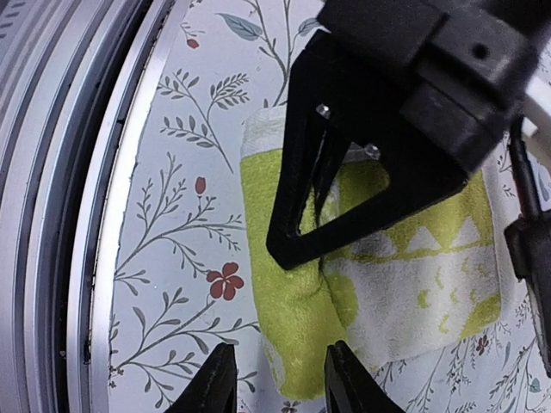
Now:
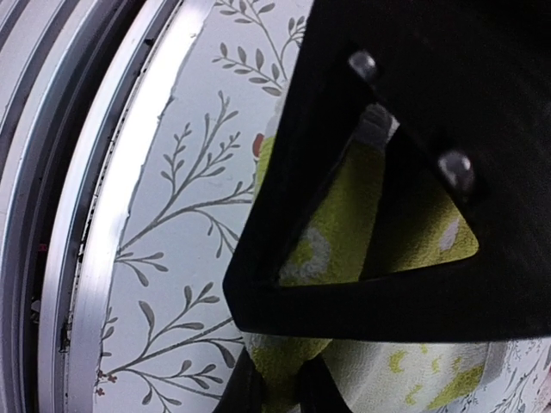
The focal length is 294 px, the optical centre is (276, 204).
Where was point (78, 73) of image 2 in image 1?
[74, 153]
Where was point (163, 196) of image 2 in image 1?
[140, 231]
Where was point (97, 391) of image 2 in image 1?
[110, 384]
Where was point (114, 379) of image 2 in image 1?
[122, 371]
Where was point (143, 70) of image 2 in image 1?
[120, 144]
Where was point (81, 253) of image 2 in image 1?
[93, 283]
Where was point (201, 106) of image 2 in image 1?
[157, 165]
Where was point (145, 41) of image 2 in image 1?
[118, 121]
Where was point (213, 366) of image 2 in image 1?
[193, 354]
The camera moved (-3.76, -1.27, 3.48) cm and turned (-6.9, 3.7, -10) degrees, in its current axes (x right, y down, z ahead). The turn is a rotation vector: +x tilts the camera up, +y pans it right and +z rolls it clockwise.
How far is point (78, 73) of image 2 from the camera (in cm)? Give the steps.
Match in image 1: (74, 153)
Lens distortion: too large to triangulate
Depth ≈ 9.7 cm
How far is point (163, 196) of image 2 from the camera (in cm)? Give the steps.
Match in image 1: (140, 231)
Lens distortion: too large to triangulate
Depth ≈ 9.6 cm
